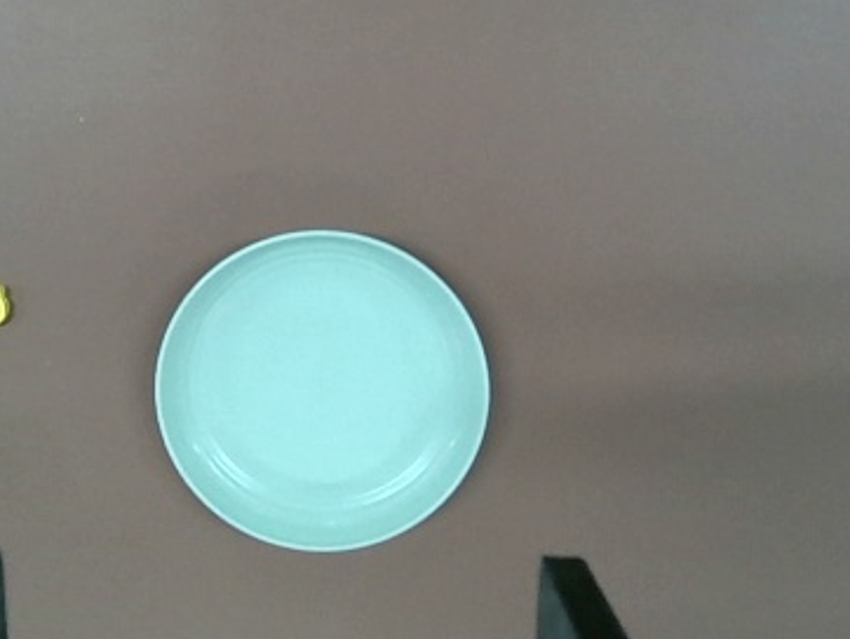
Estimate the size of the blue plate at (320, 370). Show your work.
Physical size ≈ 19.7 cm
Edges: (156, 391), (487, 391)
Size in pixels = 487 − 156 = 331 px
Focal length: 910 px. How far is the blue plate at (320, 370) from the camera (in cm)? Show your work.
Distance from the camera = focal length × physical size ÷ size in pixels = 910 × 19.7 ÷ 331 = 54.2 cm
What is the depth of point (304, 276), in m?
0.547
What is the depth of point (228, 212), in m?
0.550
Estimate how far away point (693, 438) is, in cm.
56.1
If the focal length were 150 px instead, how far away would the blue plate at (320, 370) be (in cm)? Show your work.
Distance from the camera = focal length × physical size ÷ size in pixels = 150 × 19.7 ÷ 331 = 8.9 cm
